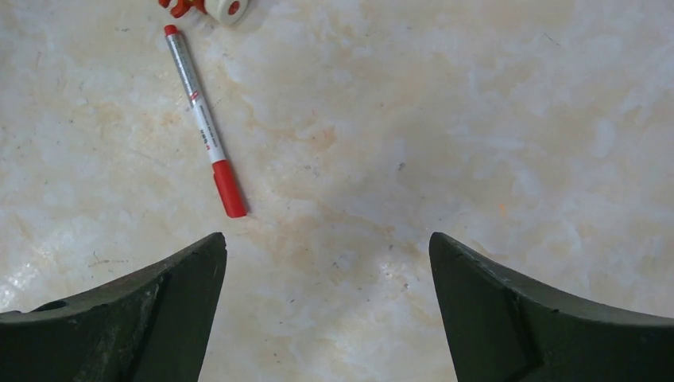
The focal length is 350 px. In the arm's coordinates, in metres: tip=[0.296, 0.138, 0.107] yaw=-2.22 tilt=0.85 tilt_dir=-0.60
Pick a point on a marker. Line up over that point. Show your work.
Marker: pixel (205, 122)
Going straight down, the gripper lands at: (337, 220)
Error right in the image ≈ -0.093 m
Error up in the image ≈ 0.068 m
Image right, in the arm's axes = (cos(yaw), sin(yaw)) = (cos(-2.22), sin(-2.22)) = (-0.605, -0.797)
Image up, in the arm's axes = (-sin(yaw), cos(yaw)) = (0.797, -0.605)
Move = error right × image right + error up × image up = -0.093 × (-0.605, -0.797) + 0.068 × (0.797, -0.605) = (0.110, 0.033) m
Goal = tip + move = (0.296, 0.138) + (0.110, 0.033) = (0.406, 0.171) m
Length of the move = √(0.110² + 0.033²) = 0.115 m
Lined up already (within 0.02 m)? 0.115 ≥ 0.02, so no
